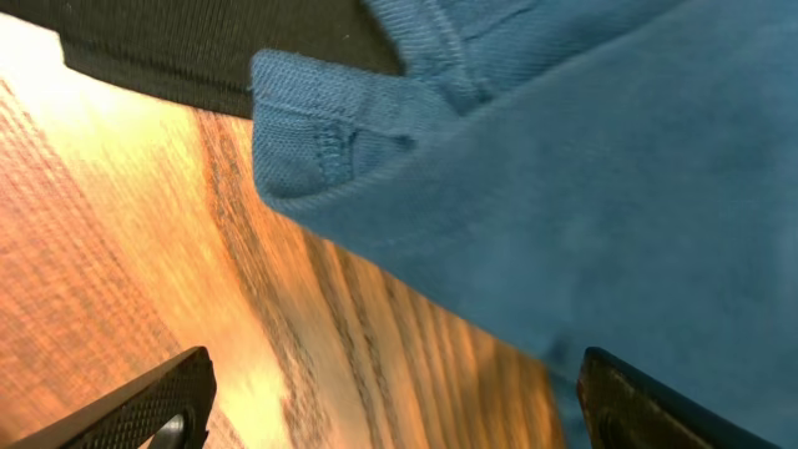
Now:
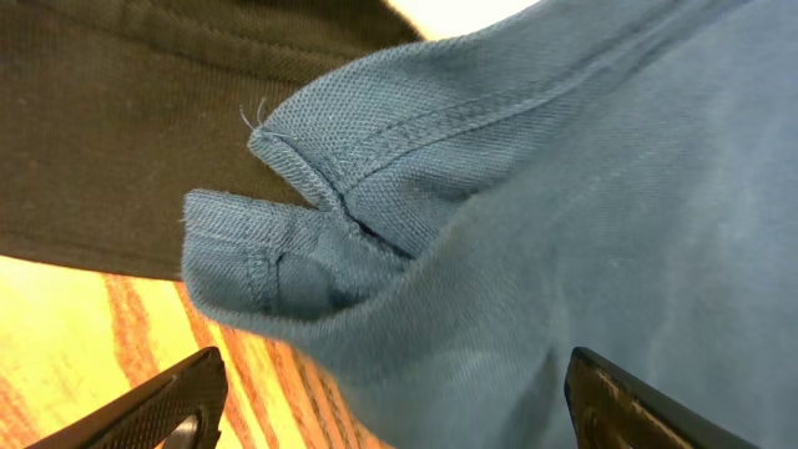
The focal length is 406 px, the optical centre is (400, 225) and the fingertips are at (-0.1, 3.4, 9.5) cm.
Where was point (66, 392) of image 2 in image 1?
[159, 241]
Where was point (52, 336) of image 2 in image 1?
[146, 179]
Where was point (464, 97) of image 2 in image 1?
out of view
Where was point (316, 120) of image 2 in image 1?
out of view
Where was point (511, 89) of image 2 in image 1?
out of view
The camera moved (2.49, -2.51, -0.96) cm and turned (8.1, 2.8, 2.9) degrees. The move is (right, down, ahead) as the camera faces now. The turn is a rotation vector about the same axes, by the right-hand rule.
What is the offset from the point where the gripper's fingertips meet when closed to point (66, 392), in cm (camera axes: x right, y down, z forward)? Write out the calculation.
Match in image 1: (159, 241)
Lens distortion: small
With the camera's turn undone = (159, 241) rotated by (-8.1, -2.8, -2.9) degrees = (129, 314)
Shift in y = 314 − 392 = -78 px
Pixels from centre = 314 − 225 = 89 px
Depth = (focal length × move down − pixels from centre × move ahead) ÷ shift = (406 × (-2.51) − 89 × (-0.96)) ÷ (-78) = (-1019.06 − (-85.44)) ÷ (-78) = -933.62 ÷ (-78) = 12.0 cm
Right of the camera = (x − centre x) × depth ÷ focal length = (66 − 400) × 12.0 ÷ 406 = -9.9 cm
Down from the camera = (y − centre y) × depth ÷ focal length = (392 − 225) × 12.0 ÷ 406 = 4.9 cm
Offset = (right, down, depth) − fingertips = (-9.9, 4.9, 12.0) − (-0.1, 3.4, 9.5) = (-9.8, 1.5, 2.5) cm
Between the fingers? no
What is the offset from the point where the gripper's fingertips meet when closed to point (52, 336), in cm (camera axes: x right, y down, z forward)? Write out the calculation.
Match in image 1: (146, 179)
Lens distortion: small
With the camera's turn undone = (146, 179) rotated by (-8.1, -2.8, -2.9) degrees = (118, 250)
Shift in y = 250 − 336 = -86 px
Pixels from centre = 250 − 225 = 25 px
Depth = (focal length × move down − pixels from centre × move ahead) ÷ shift = (406 × (-2.51) − 25 × (-0.96)) ÷ (-86) = (-1019.06 − (-24)) ÷ (-86) = -995.06 ÷ (-86) = 11.6 cm
Right of the camera ≈ -10.1 cm
Down from the camera ≈ 3.2 cm
Offset = (right, down, depth) − fingertips = (-10.1, 3.2, 11.6) − (-0.1, 3.4, 9.5) = (-10.0, -0.2, 2.1) cm
Between the fingers? no
